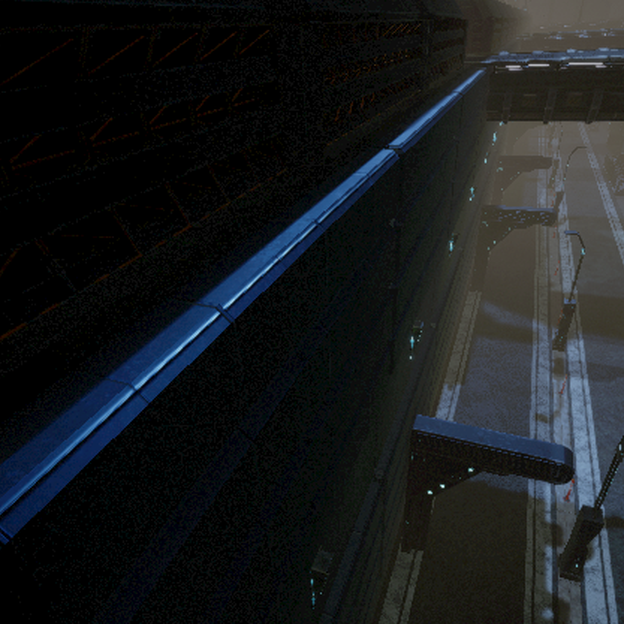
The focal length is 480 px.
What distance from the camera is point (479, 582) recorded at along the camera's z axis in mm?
13030

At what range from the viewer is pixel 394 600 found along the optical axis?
12.7 metres

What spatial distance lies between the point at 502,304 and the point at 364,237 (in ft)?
78.7

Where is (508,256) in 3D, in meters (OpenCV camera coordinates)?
(13.01, -3.55, 32.54)

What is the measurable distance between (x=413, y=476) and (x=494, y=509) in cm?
478

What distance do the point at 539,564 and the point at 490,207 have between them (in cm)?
1816

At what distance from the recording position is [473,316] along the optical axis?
25.9m

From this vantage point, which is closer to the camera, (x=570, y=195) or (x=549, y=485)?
(x=549, y=485)

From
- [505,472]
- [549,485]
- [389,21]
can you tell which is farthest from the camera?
[549,485]

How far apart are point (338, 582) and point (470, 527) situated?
29.5 ft

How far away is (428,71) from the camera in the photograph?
9.69 meters

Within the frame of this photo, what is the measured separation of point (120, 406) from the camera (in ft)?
6.60

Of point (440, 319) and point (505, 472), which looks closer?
point (505, 472)

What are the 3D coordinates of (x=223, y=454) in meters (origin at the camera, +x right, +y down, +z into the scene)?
(-0.57, 0.91, 2.98)

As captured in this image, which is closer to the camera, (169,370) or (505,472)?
(169,370)

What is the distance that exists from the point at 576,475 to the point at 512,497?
264 cm

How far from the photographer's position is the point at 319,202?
14.2ft

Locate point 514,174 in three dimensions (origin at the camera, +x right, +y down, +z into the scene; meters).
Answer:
(14.69, -9.89, 36.11)

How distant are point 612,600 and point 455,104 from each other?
13.2 m

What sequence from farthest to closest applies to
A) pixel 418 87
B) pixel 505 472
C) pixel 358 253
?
pixel 505 472
pixel 418 87
pixel 358 253

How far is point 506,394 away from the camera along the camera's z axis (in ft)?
66.1

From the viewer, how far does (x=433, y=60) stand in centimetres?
1002

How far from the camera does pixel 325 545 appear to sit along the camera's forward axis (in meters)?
6.30
